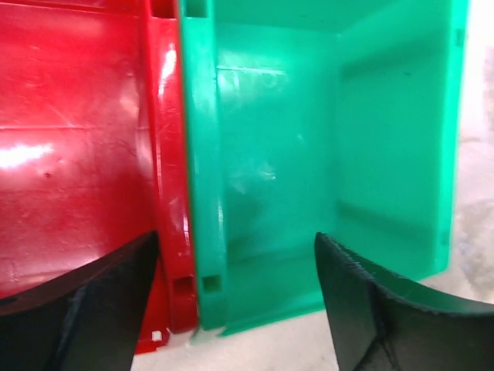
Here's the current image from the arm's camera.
Tell me whether the green bin located at (308,139) sits left of the fingers.
[A] Yes
[B] No
B
Tell me how far the end effector's fingertips are from the red bin located at (78,139).
[A] 44 mm
[B] 94 mm
B
Advance the TCP 140 mm along its approach direction: would it remain short of the green bin located at (308,139)?
[A] No
[B] Yes
A
